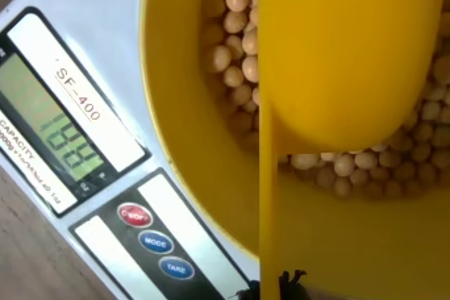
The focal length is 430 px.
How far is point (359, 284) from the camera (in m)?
0.108
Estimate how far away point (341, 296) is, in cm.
10.5
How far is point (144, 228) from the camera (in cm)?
17.8
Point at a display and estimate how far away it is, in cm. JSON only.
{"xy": [32, 101], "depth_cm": 16.4}
